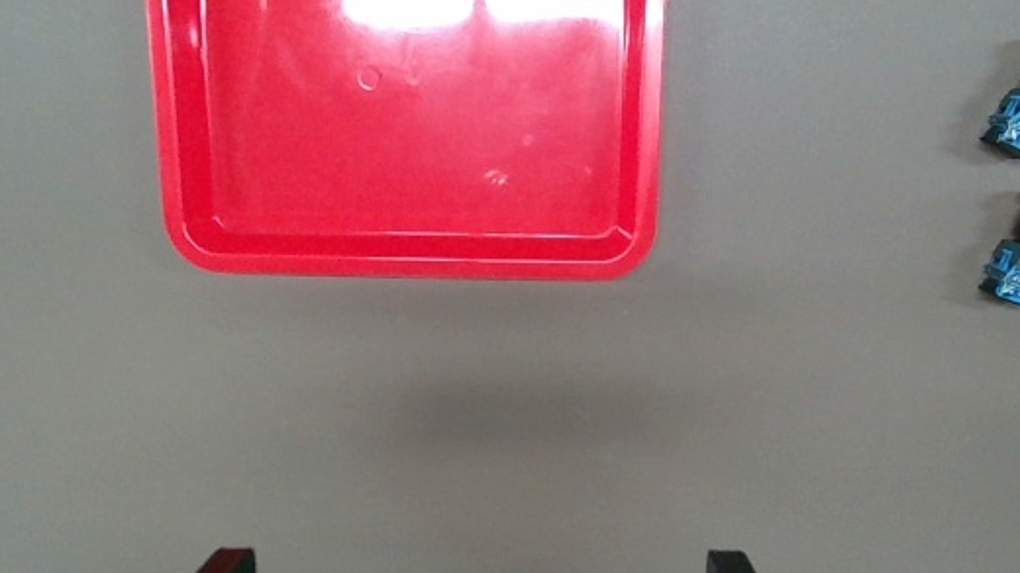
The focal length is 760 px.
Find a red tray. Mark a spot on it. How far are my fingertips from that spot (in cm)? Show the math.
Where the fingertips would meet: pixel (484, 567), depth ≈ 16.4 cm
Red tray: pixel (405, 50), depth ≈ 51.2 cm
Forward = object depth − fingertip depth = 51.2 − 16.4 = 34.8 cm
Right of the fingertips ≈ -7.5 cm
Down from the fingertips ≈ -21.7 cm
Distance = √(forward² + right² + down²) = √(34.8² + (-7.5)² + (-21.7)²) = 41.7 cm
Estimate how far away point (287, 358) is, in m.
0.56
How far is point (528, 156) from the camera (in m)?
0.53
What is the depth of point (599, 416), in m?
0.56
